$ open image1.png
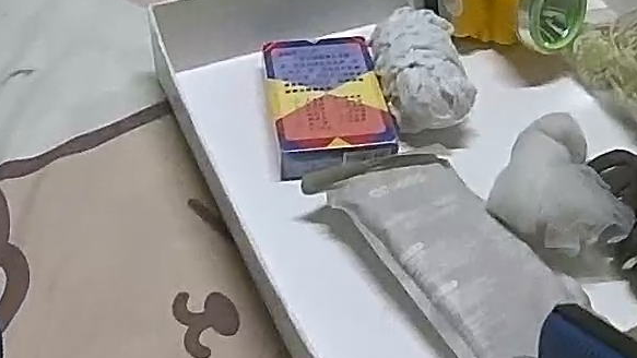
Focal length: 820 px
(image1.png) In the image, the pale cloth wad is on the right.
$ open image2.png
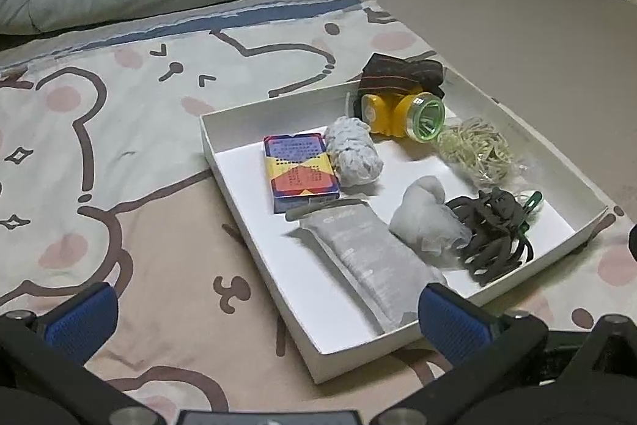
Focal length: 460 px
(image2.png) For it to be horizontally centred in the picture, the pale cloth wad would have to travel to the left.
